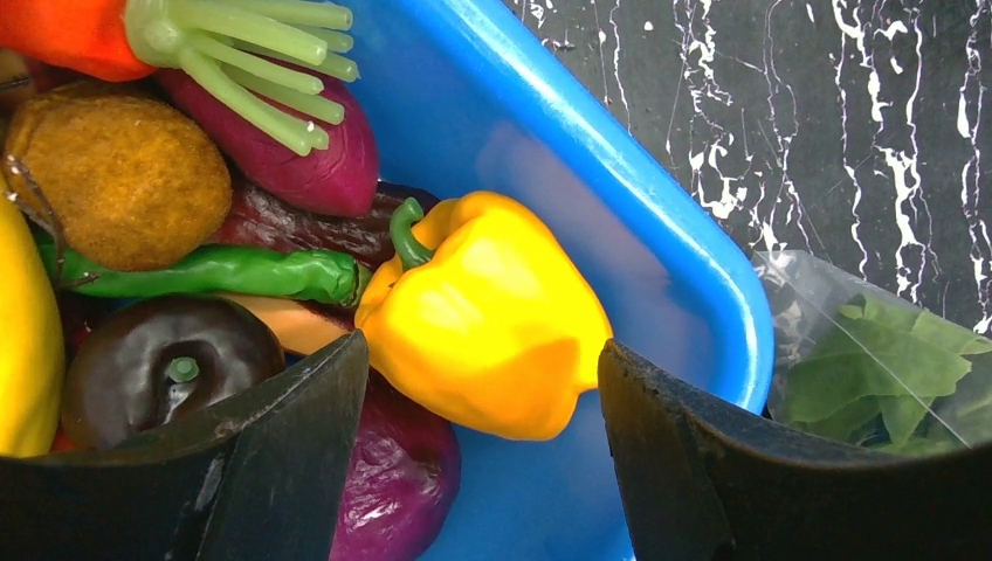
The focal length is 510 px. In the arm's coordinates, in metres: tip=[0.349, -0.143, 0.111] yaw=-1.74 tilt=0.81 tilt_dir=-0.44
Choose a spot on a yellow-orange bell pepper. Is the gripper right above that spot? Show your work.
Yellow-orange bell pepper: pixel (483, 324)
Where the gripper would land: (480, 348)
Offset right in the image ≈ 0.001 m
Offset up in the image ≈ 0.008 m
Image right, in the arm's axes = (cos(yaw), sin(yaw)) = (cos(-1.74), sin(-1.74)) = (-0.168, -0.986)
Image up, in the arm's axes = (-sin(yaw), cos(yaw)) = (0.986, -0.168)
Move = offset right × image right + offset up × image up = 0.001 × (-0.168, -0.986) + 0.008 × (0.986, -0.168) = (0.008, -0.002) m
Goal = tip + move = (0.349, -0.143) + (0.008, -0.002) = (0.357, -0.145) m
Length of the move = √(0.008² + (-0.002)²) = 0.008 m
Lined up (within 0.02 m)? 0.008 < 0.02, so yes
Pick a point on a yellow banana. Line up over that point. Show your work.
Yellow banana: pixel (32, 350)
Where the gripper would land: (480, 348)
Offset right in the image ≈ -0.120 m
Offset up in the image ≈ 0.003 m
Image right, in the arm's axes = (cos(yaw), sin(yaw)) = (cos(-1.74), sin(-1.74)) = (-0.168, -0.986)
Image up, in the arm's axes = (-sin(yaw), cos(yaw)) = (0.986, -0.168)
Move = offset right × image right + offset up × image up = -0.120 × (-0.168, -0.986) + 0.003 × (0.986, -0.168) = (0.023, 0.118) m
Goal = tip + move = (0.349, -0.143) + (0.023, 0.118) = (0.372, -0.025) m
Length of the move = √(0.023² + 0.118²) = 0.120 m
Already lined up (within 0.02 m)? 0.120 ≥ 0.02, so no
